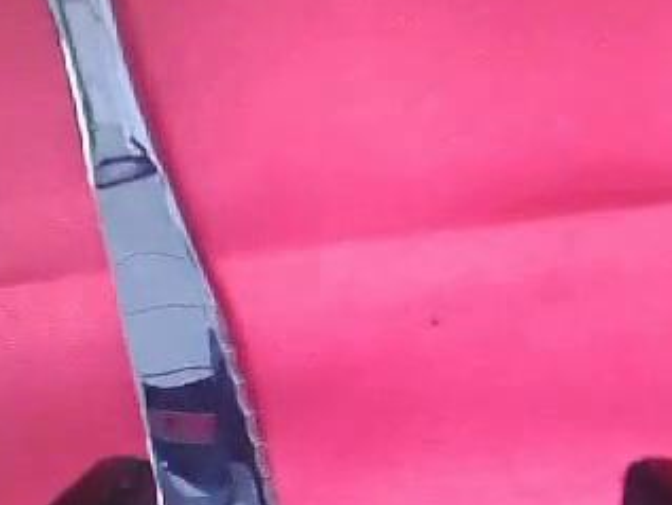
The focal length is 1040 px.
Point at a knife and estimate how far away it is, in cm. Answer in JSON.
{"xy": [215, 495], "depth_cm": 16.4}
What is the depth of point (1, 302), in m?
0.165
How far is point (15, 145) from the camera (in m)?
0.163
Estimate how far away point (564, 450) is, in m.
0.160
